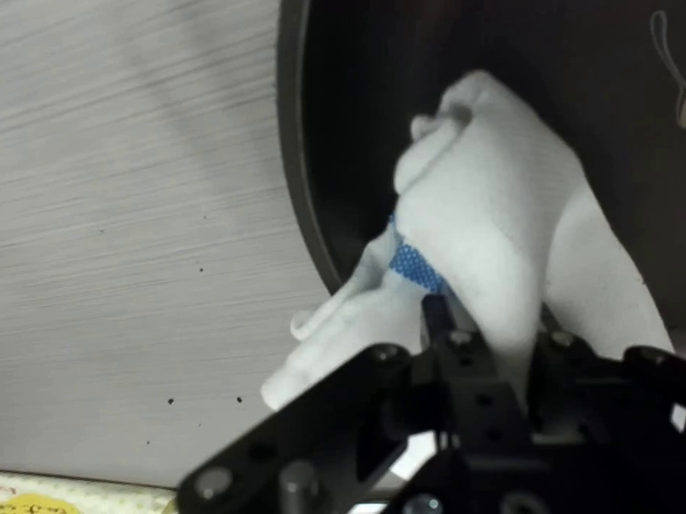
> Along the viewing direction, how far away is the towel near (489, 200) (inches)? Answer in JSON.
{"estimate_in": 5.5}
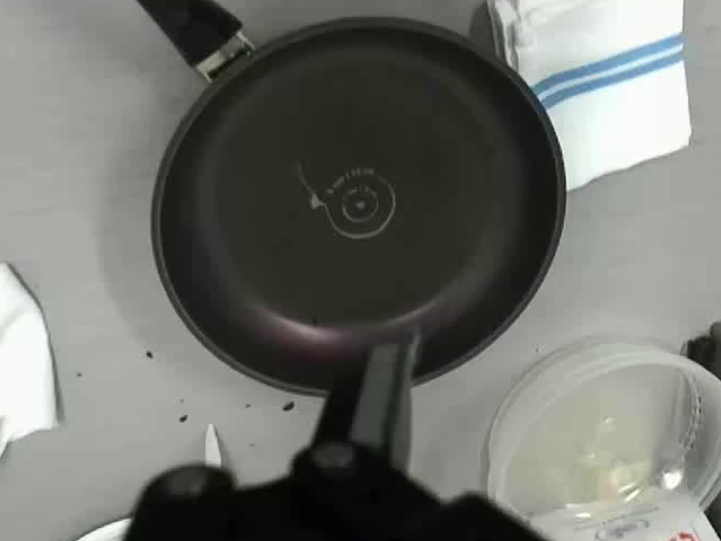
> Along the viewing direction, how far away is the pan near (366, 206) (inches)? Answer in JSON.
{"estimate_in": 25.8}
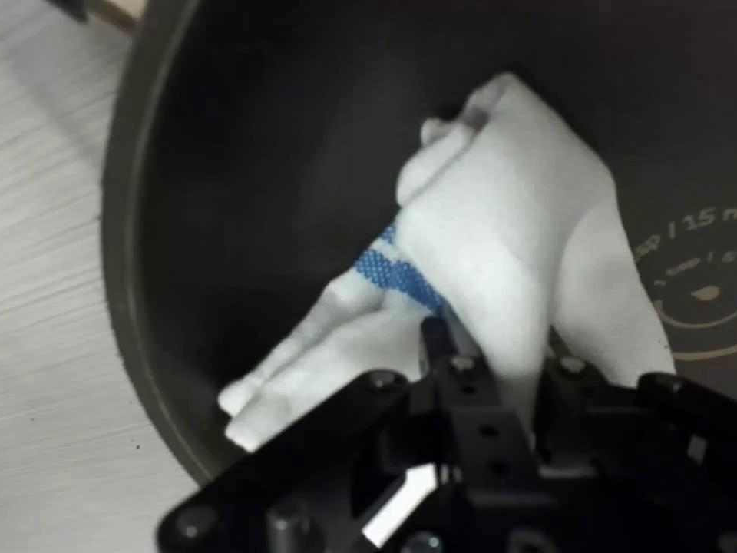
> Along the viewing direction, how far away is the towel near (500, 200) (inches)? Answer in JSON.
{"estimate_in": 5.6}
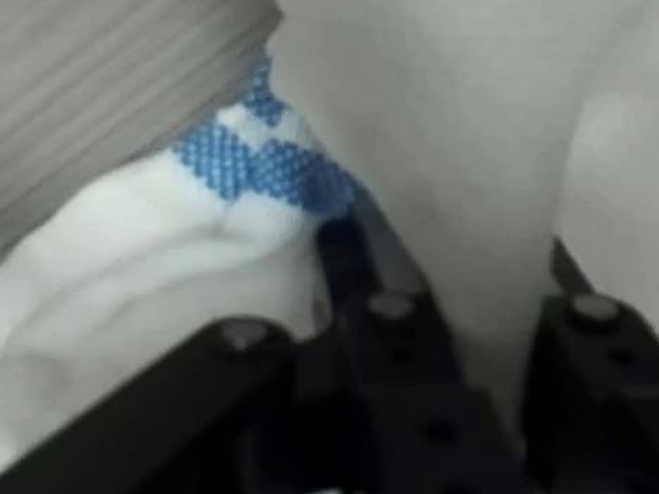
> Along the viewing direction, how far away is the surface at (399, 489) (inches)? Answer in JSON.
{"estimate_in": 3.7}
